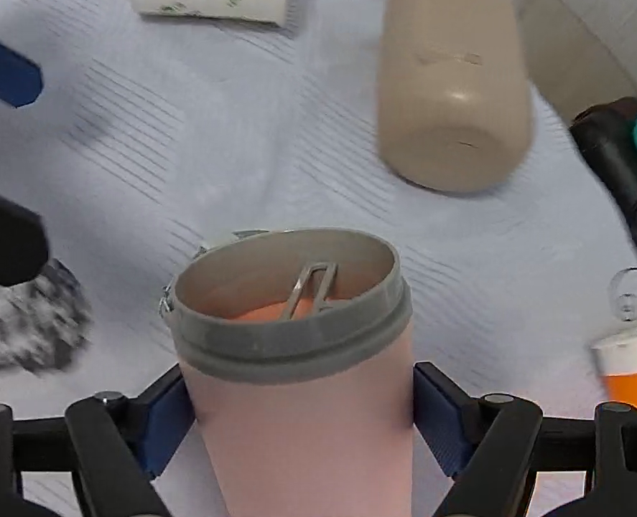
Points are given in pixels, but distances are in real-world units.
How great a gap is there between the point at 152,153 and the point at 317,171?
76 mm

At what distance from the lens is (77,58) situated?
23.1 centimetres

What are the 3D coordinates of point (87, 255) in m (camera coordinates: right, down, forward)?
(-0.092, -0.001, 0.199)

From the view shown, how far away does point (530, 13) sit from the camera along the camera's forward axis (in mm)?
784

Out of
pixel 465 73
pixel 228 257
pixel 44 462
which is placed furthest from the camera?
pixel 465 73

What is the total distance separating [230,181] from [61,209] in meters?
0.074

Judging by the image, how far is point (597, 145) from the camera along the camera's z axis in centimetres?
61.1

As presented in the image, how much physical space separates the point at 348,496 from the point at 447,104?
154 millimetres

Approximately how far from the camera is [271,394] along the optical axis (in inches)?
4.25

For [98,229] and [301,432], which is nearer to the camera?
[301,432]

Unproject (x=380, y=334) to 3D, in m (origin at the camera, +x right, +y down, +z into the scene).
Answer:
(0.013, 0.016, 0.111)

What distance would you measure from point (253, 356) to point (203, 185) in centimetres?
13.6

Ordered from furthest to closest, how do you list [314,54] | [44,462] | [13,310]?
[314,54] → [13,310] → [44,462]

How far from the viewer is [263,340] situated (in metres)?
0.104

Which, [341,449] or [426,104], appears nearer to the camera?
[341,449]

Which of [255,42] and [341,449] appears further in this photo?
[255,42]

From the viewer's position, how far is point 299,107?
0.836ft

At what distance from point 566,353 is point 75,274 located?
0.232 metres

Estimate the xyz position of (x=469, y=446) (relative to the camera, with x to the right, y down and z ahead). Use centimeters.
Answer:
(3.0, 3.7, 9.8)

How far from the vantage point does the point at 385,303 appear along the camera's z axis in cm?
11.2

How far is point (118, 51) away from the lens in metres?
0.239

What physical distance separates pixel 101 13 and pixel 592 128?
23.91 inches

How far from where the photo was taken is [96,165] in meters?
0.214
